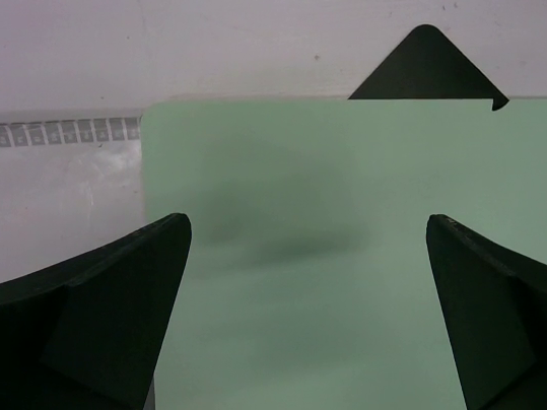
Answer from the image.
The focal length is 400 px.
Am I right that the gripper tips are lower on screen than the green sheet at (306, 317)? No.
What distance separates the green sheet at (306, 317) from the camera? 229 mm.
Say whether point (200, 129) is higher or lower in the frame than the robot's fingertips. Higher.
